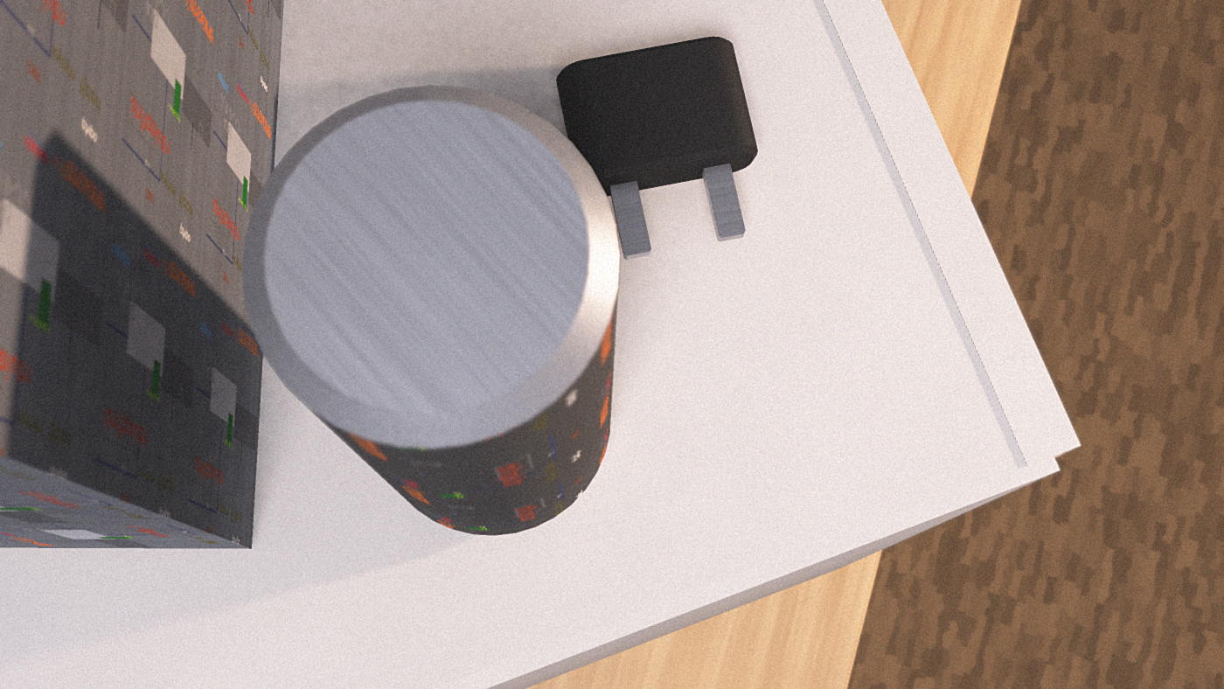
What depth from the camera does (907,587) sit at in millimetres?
1470

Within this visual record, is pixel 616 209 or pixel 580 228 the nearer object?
pixel 580 228

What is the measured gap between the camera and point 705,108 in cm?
33.1

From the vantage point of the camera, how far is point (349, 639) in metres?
0.319

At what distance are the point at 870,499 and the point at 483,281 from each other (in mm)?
155

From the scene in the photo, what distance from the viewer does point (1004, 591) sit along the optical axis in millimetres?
1470

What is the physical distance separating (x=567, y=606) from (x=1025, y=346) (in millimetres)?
121

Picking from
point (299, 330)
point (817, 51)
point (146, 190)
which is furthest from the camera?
point (817, 51)

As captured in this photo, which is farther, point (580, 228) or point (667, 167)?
point (667, 167)

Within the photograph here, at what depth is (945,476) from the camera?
0.328 meters

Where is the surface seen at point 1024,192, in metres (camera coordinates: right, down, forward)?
(0.447, -0.164, 1.566)

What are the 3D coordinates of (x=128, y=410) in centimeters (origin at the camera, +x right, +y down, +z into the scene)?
(-7.9, 1.1, 23.7)

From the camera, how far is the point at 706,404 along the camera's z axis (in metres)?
0.331

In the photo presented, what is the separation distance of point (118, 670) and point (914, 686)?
1.234 meters

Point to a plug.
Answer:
[661, 128]

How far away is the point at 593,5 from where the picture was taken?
1.159 feet

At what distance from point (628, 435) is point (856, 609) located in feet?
1.061

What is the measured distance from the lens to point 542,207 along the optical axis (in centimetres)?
20.1
